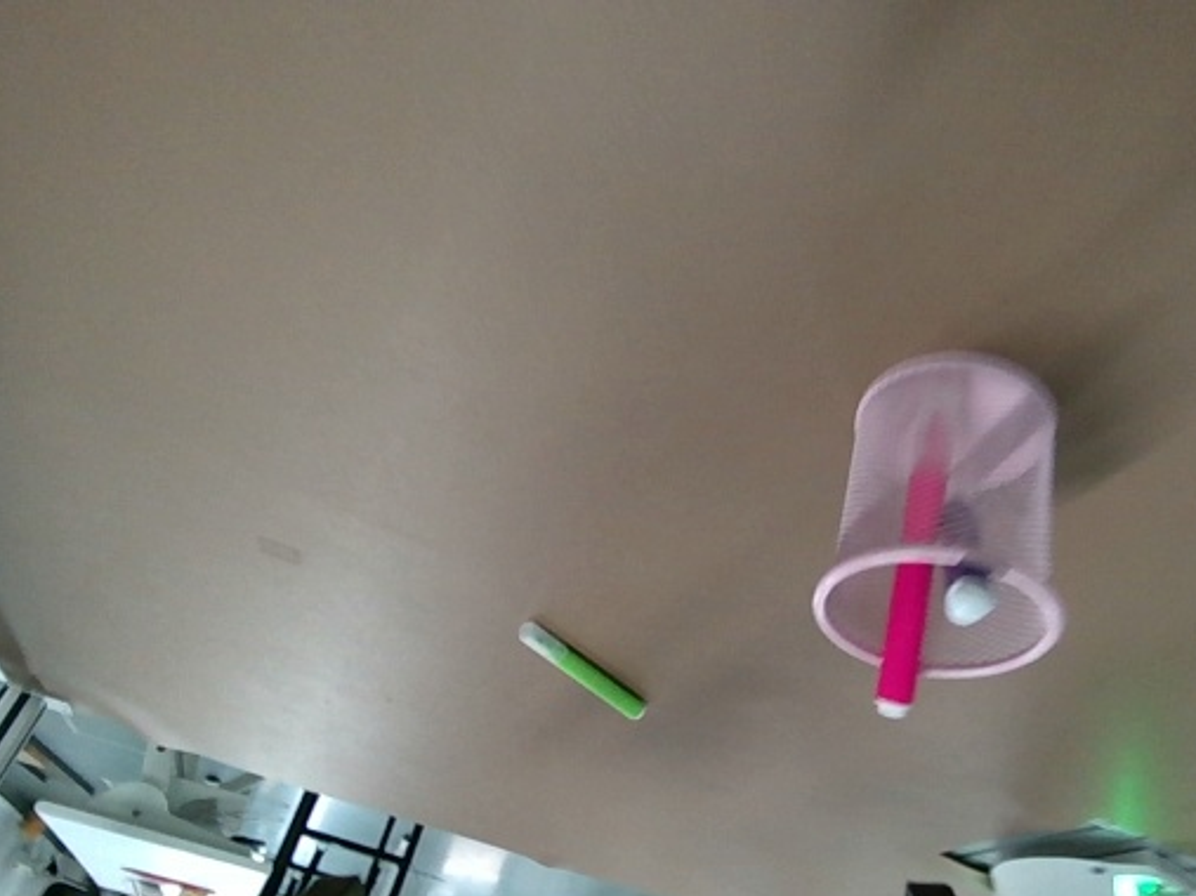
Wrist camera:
Input: Give me the width of the holder, please. Answer in a sentence.
Output: The holder is roughly 7.2 cm across.
Input: How much does the holder measure along its longest side? Answer in a sentence.
Output: The estimate for the length of the holder is 12.5 cm.
Input: Pick the farther one: the green pen or the holder. Answer in a sentence.
Output: Given the green pen and the holder, the farther one from the lens is the green pen.
